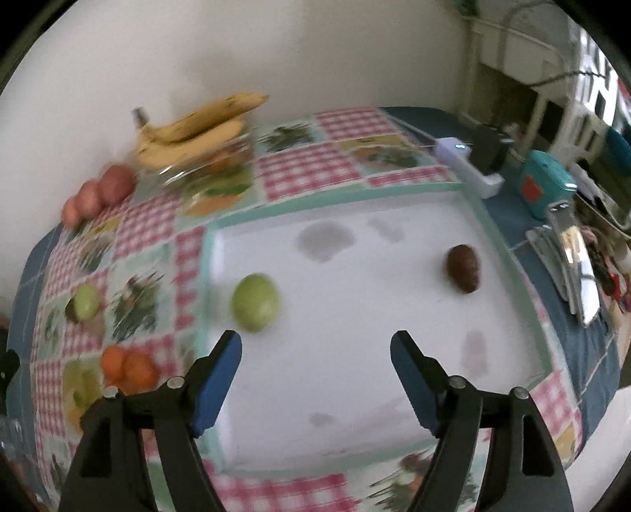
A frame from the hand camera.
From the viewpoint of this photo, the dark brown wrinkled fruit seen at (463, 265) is 19 cm away.
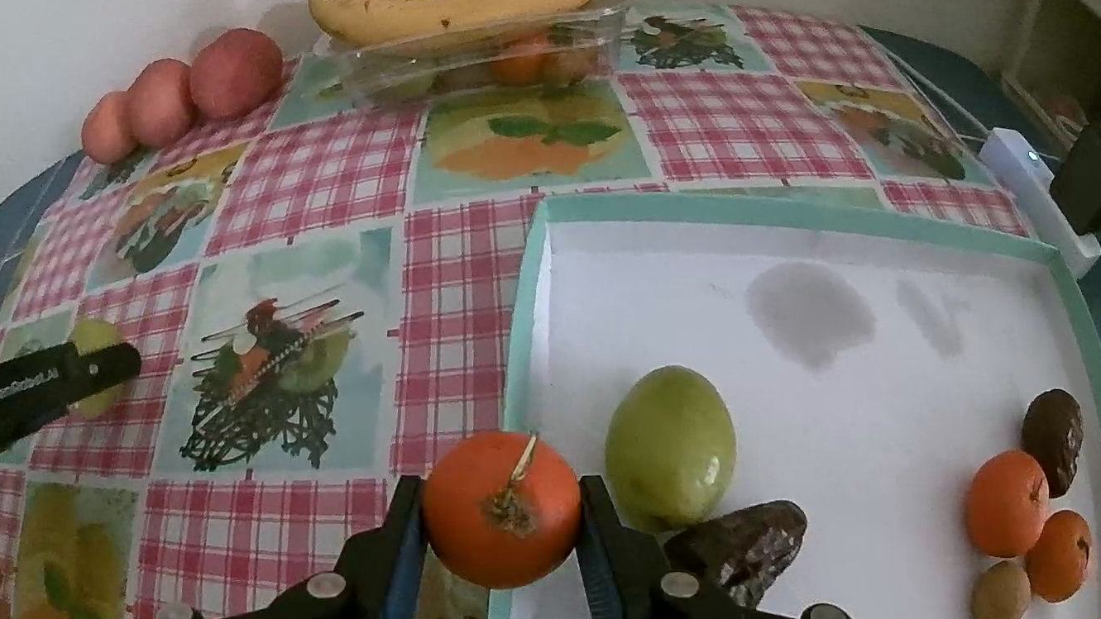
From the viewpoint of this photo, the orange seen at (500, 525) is 10 cm away.
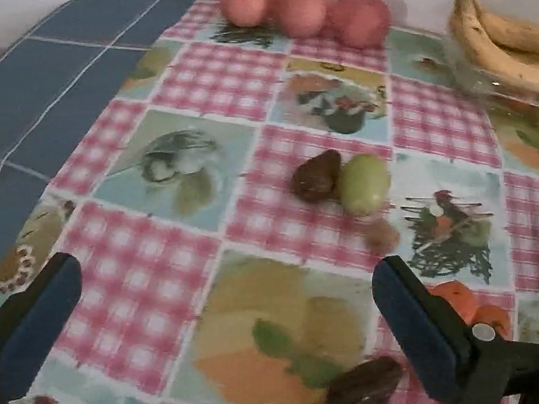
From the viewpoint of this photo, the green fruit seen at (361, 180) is 25 cm away.
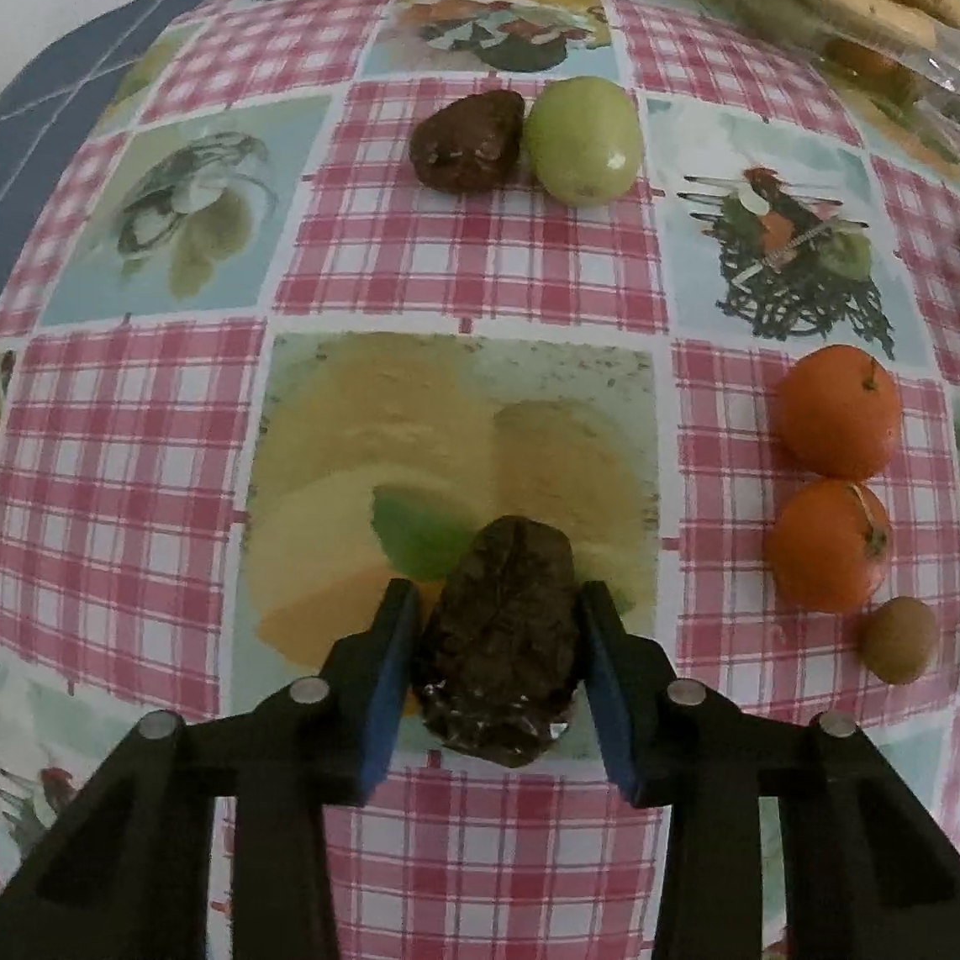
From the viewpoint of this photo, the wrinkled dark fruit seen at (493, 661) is 9 cm away.
